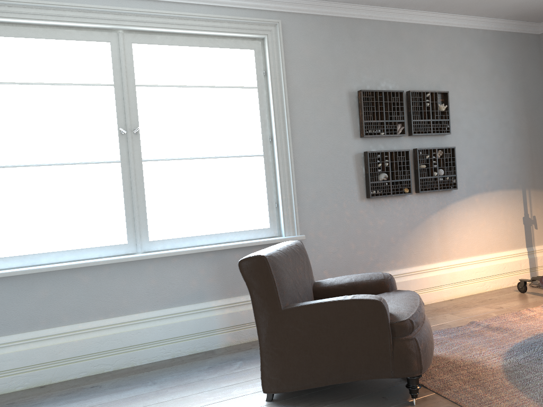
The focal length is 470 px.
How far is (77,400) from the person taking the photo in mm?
2776

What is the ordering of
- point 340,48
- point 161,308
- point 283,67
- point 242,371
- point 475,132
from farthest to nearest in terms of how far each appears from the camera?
1. point 475,132
2. point 340,48
3. point 283,67
4. point 161,308
5. point 242,371

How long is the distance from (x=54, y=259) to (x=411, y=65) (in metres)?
3.50

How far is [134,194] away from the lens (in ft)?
11.2

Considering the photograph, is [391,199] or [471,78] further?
[471,78]

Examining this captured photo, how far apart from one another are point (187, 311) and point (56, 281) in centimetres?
94

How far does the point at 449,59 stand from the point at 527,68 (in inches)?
43.1

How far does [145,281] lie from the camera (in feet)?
11.2

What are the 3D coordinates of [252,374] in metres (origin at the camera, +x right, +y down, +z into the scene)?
(-0.12, 1.09, 2.95)

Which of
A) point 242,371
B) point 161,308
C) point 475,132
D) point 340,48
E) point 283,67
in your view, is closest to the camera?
point 242,371

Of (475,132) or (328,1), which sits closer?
(328,1)

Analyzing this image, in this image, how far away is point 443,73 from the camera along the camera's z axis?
460cm

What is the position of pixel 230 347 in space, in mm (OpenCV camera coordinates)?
(-311, 1112, 3557)

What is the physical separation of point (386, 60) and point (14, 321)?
12.0 feet

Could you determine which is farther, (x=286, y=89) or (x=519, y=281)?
(x=519, y=281)

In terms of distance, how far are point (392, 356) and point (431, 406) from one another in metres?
0.32

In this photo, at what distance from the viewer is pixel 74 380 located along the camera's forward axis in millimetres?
3121

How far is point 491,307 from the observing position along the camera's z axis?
4.05 m

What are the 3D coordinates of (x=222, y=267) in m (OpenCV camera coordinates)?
(-0.38, 0.52, 3.64)

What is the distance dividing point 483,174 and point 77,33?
390 cm

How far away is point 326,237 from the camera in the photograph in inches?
158

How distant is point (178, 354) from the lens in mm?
3436

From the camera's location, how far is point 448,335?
327cm
